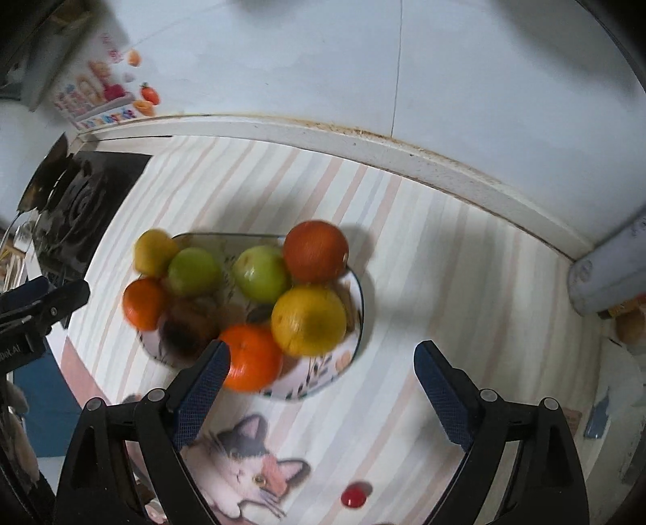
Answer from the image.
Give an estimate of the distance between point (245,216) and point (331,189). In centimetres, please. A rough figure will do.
11
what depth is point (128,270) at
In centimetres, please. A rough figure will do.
30
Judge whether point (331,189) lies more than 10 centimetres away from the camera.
yes
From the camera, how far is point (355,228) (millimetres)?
278
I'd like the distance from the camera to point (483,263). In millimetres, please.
247
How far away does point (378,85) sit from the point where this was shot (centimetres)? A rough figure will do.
20
